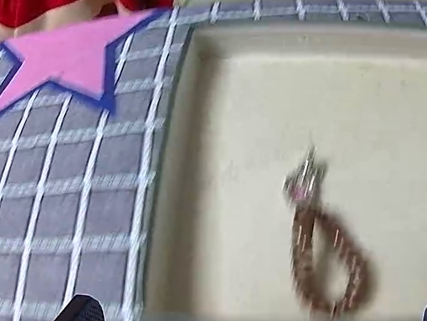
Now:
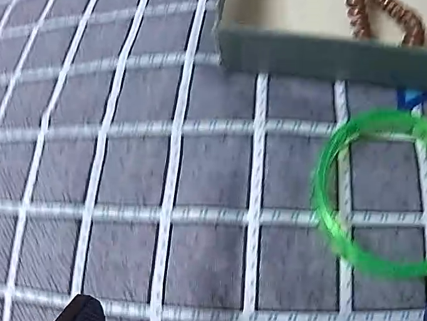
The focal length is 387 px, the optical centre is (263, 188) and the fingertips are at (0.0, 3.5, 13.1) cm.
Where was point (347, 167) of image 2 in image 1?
out of view
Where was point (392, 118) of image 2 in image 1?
out of view
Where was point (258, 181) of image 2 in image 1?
out of view
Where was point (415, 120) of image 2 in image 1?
out of view
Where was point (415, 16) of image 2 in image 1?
[357, 255]
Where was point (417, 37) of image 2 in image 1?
[360, 287]
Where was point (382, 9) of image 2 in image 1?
[323, 235]
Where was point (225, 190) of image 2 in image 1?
out of view
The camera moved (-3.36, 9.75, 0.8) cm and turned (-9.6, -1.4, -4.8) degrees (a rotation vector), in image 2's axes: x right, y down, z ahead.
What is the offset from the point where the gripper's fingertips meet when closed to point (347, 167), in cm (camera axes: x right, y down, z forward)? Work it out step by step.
Same point in image 1: out of view, so can't triangulate
Depth by eye ≈ 17.4 cm
Right of the camera = (x − centre x) × depth / focal length = (347 − 263) × 17.4 / 387 = 3.8 cm
Down from the camera = (y − centre y) × depth / focal length = (167 − 188) × 17.4 / 387 = -0.9 cm
Offset = (right, down, depth) − fingertips = (3.8, -0.9, 17.4) − (0.0, 3.5, 13.1) = (3.8, -4.4, 4.3) cm
Between the fingers? no
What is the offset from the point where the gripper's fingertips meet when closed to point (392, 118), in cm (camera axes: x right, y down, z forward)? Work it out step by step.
Same point in image 1: out of view, so can't triangulate
Depth by eye ≈ 17.2 cm
Right of the camera ≈ 6.1 cm
Down from the camera ≈ -3.3 cm
Offset = (right, down, depth) − fingertips = (6.1, -3.3, 17.2) − (0.0, 3.5, 13.1) = (6.1, -6.8, 4.1) cm
Between the fingers? no
